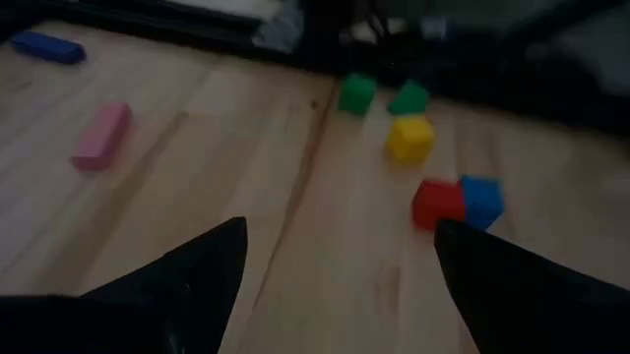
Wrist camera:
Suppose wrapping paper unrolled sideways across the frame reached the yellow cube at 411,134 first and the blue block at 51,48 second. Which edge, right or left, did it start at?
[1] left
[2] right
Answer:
2
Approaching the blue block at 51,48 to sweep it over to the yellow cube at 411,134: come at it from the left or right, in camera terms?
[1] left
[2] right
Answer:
1
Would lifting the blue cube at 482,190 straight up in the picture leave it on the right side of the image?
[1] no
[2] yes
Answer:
2
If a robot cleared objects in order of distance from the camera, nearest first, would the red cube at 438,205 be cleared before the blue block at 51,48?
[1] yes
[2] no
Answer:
1
